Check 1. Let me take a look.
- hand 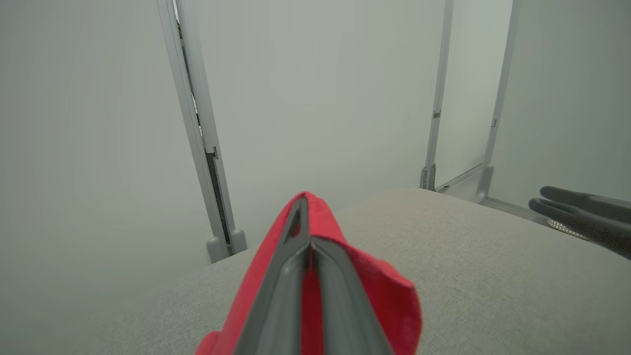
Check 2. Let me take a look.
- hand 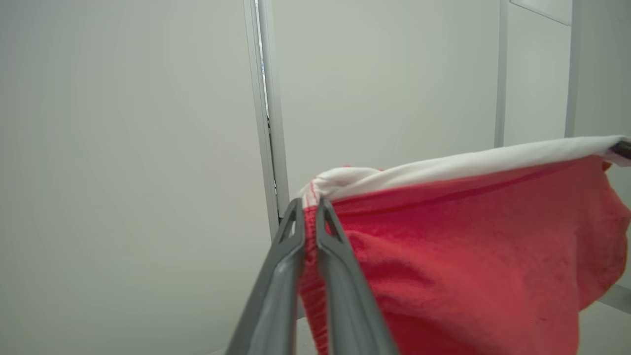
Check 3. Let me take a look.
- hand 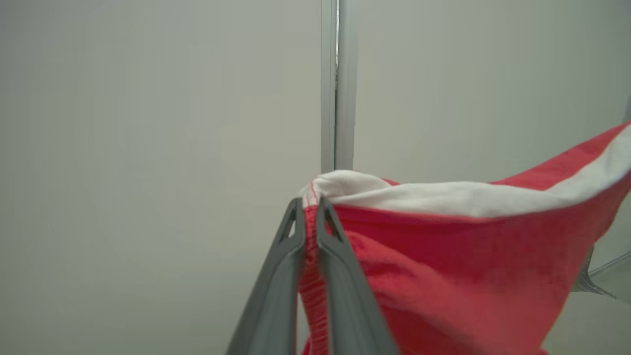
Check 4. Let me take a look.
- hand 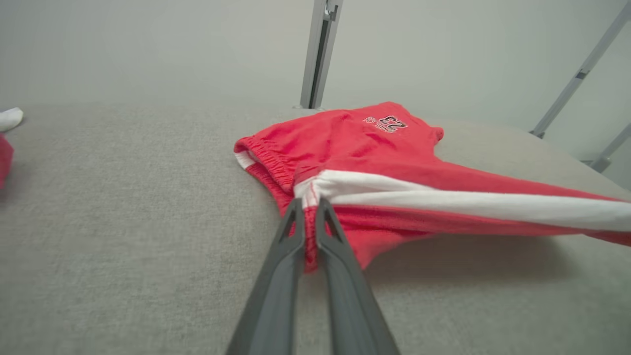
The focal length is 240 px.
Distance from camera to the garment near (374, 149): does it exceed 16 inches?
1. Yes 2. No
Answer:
2.
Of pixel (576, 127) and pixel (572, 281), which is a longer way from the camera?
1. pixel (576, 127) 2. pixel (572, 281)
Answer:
1.
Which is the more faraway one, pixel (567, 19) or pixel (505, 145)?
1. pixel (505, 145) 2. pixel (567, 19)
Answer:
2.
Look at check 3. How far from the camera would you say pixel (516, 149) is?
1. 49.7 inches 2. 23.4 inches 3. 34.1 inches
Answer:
2.
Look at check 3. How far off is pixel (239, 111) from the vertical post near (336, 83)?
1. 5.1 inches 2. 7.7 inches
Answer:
2.
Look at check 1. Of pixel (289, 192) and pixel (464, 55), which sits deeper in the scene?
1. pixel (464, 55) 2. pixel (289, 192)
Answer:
1.
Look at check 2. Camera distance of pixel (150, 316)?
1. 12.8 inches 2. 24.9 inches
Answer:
2.
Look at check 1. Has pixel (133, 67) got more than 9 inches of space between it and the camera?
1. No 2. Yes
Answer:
2.
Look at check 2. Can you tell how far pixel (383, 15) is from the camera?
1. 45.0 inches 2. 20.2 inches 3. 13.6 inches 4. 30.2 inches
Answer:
4.
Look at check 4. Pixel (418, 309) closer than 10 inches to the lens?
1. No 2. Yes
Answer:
2.
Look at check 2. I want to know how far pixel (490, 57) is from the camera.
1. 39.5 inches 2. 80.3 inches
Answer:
1.
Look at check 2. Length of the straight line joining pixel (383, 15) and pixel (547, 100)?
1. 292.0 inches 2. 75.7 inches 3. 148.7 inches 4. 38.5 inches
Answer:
4.
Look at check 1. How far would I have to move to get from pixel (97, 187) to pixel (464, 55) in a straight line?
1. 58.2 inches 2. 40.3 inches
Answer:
1.
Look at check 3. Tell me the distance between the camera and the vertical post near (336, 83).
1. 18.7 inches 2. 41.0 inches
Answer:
1.
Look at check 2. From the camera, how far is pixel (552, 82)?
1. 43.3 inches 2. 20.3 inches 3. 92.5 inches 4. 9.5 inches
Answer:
1.
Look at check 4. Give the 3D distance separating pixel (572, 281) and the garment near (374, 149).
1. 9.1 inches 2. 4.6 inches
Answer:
1.
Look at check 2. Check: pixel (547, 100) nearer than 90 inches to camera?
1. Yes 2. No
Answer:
1.
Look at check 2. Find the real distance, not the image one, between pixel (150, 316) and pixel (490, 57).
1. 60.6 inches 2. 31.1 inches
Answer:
1.
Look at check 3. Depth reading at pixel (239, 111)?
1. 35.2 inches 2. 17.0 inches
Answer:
2.
